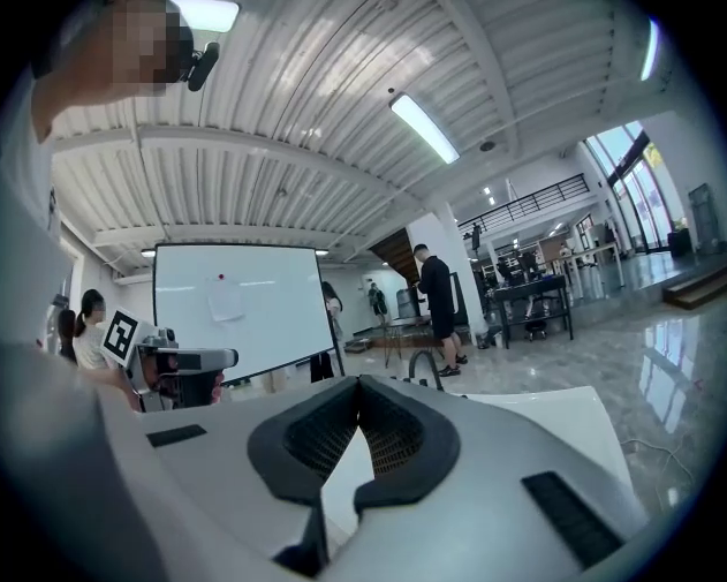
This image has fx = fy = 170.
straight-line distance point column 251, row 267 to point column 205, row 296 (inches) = 14.4
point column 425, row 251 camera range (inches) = 91.5
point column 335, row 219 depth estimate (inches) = 131.1
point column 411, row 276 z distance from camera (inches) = 217.2
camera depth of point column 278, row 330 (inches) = 44.5
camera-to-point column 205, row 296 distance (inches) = 32.8
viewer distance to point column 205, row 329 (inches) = 31.3
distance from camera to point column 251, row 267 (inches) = 42.8
